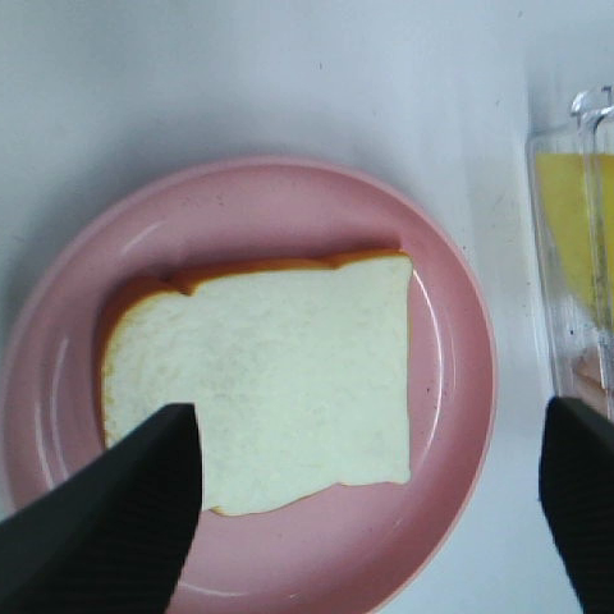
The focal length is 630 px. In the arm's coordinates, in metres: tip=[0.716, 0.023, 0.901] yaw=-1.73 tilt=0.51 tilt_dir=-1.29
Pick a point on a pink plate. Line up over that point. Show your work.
Pink plate: at (334, 553)
Going straight down, the gripper lands at: (199, 310)
Offset right in the picture ≈ 0.065 m
Offset up in the picture ≈ -0.125 m
Picture right, in the arm's axes = (cos(yaw), sin(yaw)) = (cos(-1.73), sin(-1.73)) = (-0.159, -0.987)
Picture up, in the arm's axes = (-sin(yaw), cos(yaw)) = (0.987, -0.159)
Move = offset right × picture right + offset up × picture up = 0.065 × (-0.159, -0.987) + (-0.125) × (0.987, -0.159) = (-0.134, -0.044) m
Goal = tip + move = (0.716, 0.023) + (-0.134, -0.044) = (0.582, -0.021) m
Distance to move = √((-0.134)² + (-0.044)²) = 0.141 m
Lined up to begin with (within 0.02 m)? 0.141 ≥ 0.02, so no
